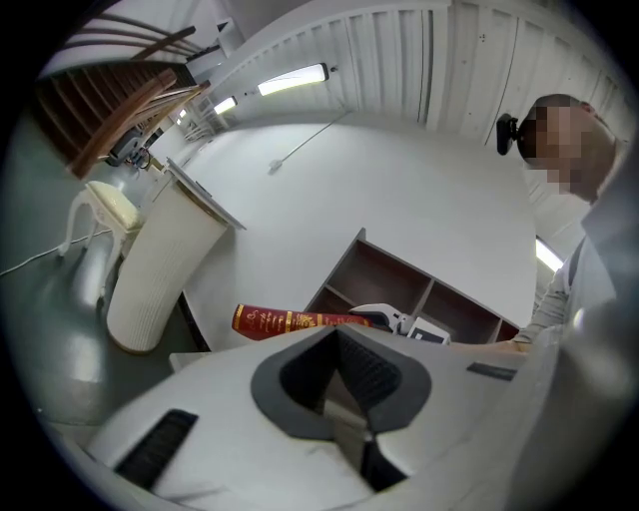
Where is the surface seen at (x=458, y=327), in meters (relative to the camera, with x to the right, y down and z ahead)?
(0.502, 0.291, 0.422)

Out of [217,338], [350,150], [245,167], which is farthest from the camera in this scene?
[245,167]

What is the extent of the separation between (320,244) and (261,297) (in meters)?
0.384

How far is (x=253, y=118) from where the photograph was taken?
7.326ft

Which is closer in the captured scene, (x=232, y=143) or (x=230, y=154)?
(x=230, y=154)

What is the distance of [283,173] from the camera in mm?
1059

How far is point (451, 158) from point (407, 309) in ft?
3.770

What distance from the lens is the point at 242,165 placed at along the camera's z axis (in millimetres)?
1316

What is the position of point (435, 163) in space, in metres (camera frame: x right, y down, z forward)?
(0.756, -0.608, 0.814)

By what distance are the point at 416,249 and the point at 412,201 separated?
0.944ft

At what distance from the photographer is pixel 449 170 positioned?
0.766m

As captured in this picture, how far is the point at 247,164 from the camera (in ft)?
4.240

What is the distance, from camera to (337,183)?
883 mm

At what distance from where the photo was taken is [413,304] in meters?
0.466

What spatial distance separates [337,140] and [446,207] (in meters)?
1.023

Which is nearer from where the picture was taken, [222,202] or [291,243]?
[291,243]

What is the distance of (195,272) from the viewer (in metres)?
0.822
